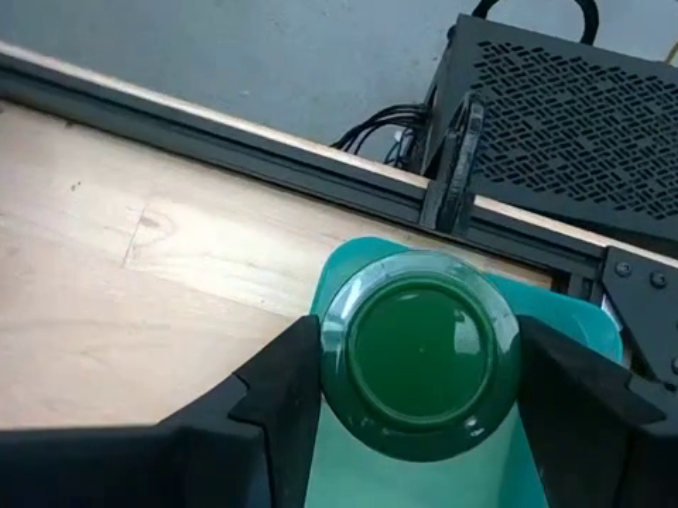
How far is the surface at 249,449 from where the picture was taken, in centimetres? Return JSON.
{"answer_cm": 5.8}
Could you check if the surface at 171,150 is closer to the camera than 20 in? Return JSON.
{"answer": true}
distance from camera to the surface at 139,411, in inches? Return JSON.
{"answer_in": 9.1}
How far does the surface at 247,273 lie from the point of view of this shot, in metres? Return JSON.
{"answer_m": 0.244}
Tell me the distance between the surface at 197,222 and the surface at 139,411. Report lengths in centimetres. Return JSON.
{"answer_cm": 9.9}
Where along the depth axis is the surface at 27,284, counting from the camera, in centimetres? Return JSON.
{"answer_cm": 24.1}
